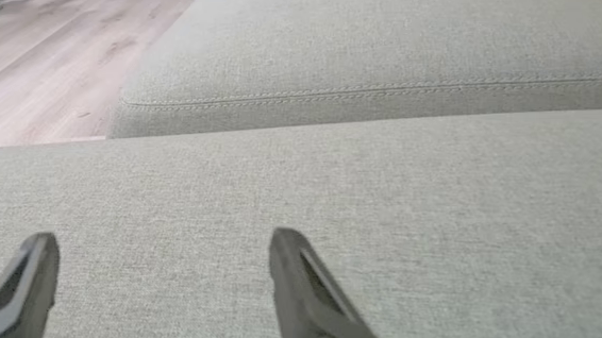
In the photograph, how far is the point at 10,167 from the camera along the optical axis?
13.31 inches

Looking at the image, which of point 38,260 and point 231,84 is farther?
point 231,84

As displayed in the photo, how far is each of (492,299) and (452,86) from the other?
34.5 centimetres

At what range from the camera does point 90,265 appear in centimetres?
22.3

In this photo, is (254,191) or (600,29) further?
(600,29)

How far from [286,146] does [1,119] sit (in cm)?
137.3

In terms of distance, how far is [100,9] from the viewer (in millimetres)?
2570

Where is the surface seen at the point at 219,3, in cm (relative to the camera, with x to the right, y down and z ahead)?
(-11.5, -23.5, 75.9)

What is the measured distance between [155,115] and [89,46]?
1.648 metres

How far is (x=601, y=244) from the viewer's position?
0.234 metres

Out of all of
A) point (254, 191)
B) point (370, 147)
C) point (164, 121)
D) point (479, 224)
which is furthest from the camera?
point (164, 121)

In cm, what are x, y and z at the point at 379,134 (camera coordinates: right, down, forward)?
(4.6, -2.1, 34.9)

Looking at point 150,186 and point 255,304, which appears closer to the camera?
point 255,304

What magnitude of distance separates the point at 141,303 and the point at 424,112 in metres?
0.382

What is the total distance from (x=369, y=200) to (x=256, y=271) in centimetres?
7.3

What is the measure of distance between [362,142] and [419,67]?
22.3 centimetres

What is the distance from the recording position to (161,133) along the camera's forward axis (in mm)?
544

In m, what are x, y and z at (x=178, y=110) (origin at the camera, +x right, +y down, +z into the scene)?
(-0.127, -0.063, 0.543)

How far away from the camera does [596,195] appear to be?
0.878 ft

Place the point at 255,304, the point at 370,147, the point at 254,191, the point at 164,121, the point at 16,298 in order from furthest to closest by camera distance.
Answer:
the point at 164,121 > the point at 370,147 > the point at 254,191 > the point at 255,304 > the point at 16,298

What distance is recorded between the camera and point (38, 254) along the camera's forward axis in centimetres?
8.9

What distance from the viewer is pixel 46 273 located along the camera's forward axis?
3.46 inches

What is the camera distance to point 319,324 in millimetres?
82
